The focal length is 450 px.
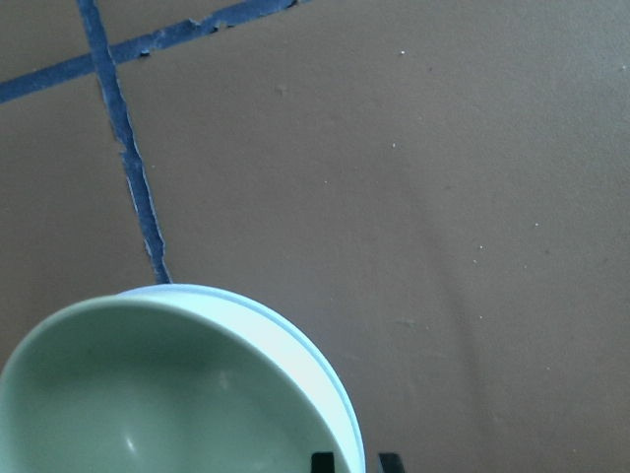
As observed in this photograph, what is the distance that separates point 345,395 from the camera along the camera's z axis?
21.8 cm

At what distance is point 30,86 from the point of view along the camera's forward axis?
228 millimetres

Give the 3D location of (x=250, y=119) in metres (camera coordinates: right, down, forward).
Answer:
(-0.032, -0.056, 0.222)

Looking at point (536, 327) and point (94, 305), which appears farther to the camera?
point (536, 327)

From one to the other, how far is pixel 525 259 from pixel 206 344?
6.02 inches

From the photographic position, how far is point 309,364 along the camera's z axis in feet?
0.696

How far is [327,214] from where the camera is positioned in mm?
221

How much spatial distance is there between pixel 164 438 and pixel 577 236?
0.212 meters

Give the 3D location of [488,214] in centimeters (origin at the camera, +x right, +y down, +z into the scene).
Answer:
(8.2, -1.0, 21.6)

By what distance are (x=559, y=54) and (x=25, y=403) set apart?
280mm

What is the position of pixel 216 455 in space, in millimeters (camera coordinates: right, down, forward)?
(-46, 101, 207)

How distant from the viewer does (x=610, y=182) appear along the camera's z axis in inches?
8.33

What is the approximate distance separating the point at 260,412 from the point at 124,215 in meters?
0.116

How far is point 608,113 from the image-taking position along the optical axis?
21.1 centimetres

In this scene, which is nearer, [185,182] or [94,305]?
[94,305]

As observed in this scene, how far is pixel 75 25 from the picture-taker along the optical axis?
0.227 metres

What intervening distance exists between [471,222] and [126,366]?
0.170 metres

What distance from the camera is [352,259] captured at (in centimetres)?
22.0

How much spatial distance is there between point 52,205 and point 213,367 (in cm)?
11.6

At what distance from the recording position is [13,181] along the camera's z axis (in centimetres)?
23.0

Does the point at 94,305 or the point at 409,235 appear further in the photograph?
the point at 409,235
